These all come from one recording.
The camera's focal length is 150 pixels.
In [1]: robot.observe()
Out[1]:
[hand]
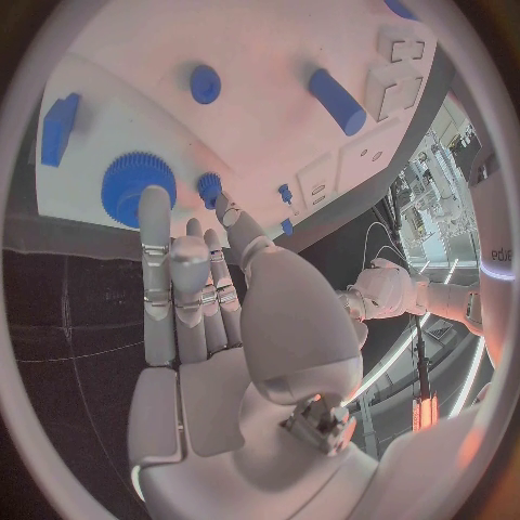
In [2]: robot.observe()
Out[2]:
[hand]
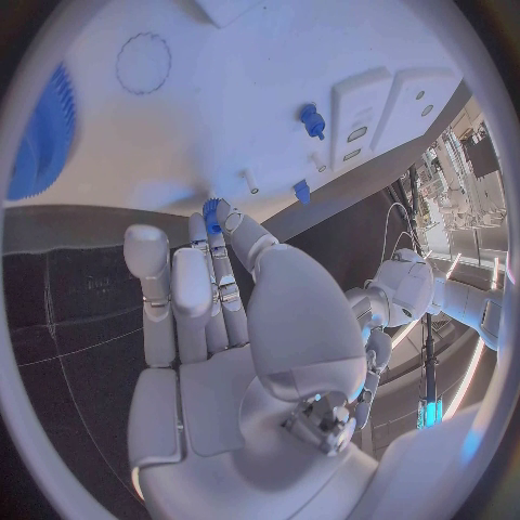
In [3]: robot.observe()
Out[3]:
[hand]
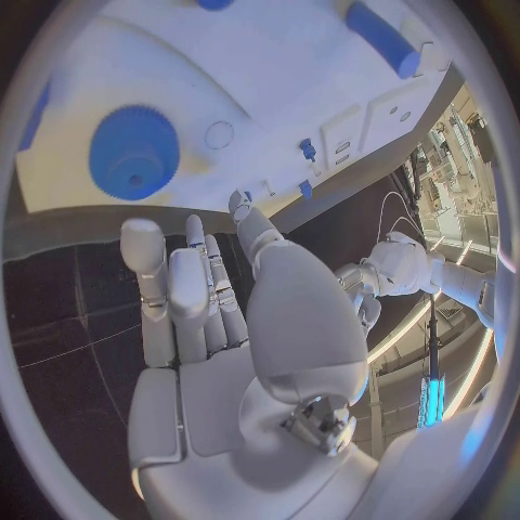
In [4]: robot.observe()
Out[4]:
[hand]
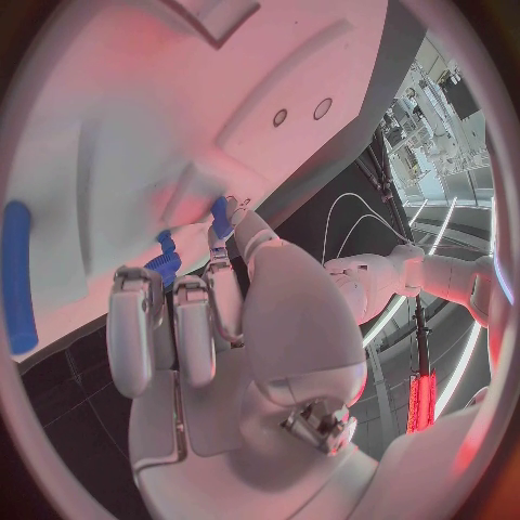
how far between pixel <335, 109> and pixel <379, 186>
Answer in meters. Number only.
0.596
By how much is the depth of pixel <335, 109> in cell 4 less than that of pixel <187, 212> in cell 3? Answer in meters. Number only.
0.073
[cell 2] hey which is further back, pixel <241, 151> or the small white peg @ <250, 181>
small white peg @ <250, 181>
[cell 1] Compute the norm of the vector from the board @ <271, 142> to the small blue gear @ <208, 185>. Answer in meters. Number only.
0.060
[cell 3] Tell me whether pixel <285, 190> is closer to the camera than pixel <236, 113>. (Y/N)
N
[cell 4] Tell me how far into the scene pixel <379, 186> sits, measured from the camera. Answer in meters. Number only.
0.468
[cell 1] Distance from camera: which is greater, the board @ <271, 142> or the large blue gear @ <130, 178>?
board
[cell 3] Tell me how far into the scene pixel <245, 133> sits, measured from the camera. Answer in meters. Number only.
0.104
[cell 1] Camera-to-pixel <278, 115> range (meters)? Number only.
0.082
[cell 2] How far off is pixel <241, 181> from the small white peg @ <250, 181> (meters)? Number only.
0.019
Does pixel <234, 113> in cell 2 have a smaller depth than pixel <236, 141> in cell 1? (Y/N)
Y
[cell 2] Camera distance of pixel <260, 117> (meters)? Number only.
0.078
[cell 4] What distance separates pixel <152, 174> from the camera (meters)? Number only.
0.066
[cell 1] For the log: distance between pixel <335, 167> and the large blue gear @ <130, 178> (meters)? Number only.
0.242
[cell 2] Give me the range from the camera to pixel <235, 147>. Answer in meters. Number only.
0.096
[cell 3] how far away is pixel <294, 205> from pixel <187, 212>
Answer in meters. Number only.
0.269
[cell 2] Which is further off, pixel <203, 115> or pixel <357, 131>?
pixel <357, 131>
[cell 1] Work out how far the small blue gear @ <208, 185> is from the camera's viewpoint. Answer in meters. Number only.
0.114
